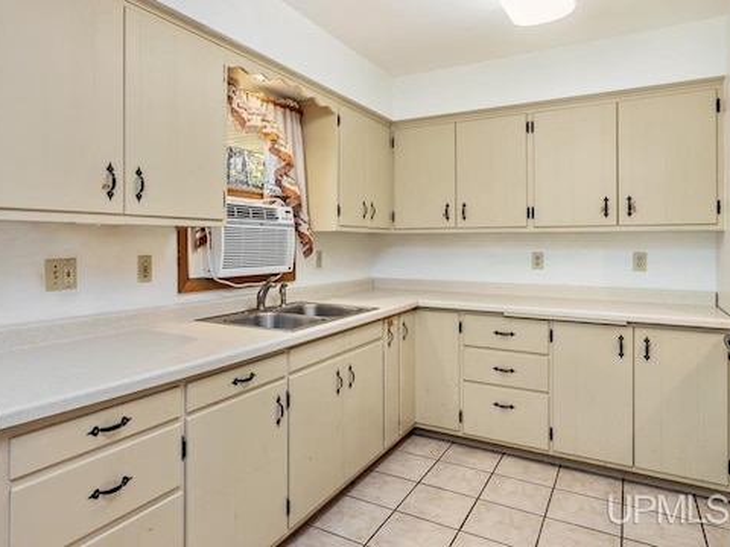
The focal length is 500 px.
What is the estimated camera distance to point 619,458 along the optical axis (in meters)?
2.71

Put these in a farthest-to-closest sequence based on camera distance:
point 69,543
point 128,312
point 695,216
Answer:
point 695,216
point 128,312
point 69,543

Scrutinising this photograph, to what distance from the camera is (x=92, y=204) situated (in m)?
1.53

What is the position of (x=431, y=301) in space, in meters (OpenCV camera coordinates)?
(0.40, 0.17, 3.12)

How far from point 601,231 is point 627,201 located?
228 mm

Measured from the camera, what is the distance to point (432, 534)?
2.17m

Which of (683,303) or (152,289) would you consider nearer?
(152,289)

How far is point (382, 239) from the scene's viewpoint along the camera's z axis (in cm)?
399

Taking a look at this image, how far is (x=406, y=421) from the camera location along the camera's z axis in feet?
10.2

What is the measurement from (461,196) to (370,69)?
3.37ft

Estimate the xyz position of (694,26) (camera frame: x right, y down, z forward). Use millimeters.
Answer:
(1758, -1325, 2810)

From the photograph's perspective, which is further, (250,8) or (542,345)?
(542,345)

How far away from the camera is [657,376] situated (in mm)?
2616

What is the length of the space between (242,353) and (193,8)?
4.31ft

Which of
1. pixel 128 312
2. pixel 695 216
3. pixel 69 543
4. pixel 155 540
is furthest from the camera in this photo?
pixel 695 216

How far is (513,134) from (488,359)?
1416 mm

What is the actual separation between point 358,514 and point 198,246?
1.45m

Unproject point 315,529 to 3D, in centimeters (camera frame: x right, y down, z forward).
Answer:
(-22, 112, 217)

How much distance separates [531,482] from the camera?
267cm

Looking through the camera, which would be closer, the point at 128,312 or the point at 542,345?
the point at 128,312

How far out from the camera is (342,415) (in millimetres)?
2356

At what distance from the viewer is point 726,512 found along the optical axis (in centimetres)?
244

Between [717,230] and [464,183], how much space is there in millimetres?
1401
